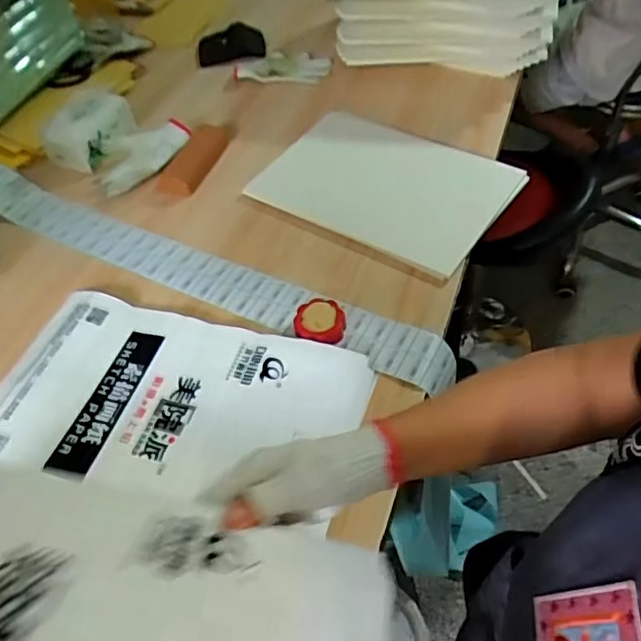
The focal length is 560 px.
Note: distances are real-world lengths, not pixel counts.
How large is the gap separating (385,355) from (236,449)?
8.46 inches

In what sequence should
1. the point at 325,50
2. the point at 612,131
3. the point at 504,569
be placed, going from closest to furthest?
the point at 504,569
the point at 325,50
the point at 612,131

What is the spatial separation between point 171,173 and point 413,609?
35.55 inches

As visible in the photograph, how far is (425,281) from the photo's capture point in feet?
2.581

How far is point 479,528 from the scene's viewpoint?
4.372 feet

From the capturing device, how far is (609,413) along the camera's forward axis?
0.423 metres

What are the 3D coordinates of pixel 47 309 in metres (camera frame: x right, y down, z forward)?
(-0.407, -0.017, 0.838)

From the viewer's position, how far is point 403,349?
703 mm

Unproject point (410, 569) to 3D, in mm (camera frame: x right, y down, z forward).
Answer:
(203, 559, 1264)

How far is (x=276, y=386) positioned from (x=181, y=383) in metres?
0.119

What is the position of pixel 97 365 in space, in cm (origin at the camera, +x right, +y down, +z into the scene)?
(-28.8, 5.8, 72.7)

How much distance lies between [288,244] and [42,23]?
902 millimetres

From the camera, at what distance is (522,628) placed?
0.330 m

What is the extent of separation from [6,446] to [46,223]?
1.366ft

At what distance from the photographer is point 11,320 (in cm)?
83.5

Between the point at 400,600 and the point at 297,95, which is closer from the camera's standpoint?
the point at 400,600

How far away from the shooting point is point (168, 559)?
33.9cm

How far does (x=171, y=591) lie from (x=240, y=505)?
0.085 metres

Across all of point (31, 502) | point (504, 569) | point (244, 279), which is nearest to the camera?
point (31, 502)

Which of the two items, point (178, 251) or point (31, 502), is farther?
point (178, 251)

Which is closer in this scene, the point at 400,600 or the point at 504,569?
the point at 504,569

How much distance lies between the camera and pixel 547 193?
1.176 m

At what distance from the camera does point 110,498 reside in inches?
15.67
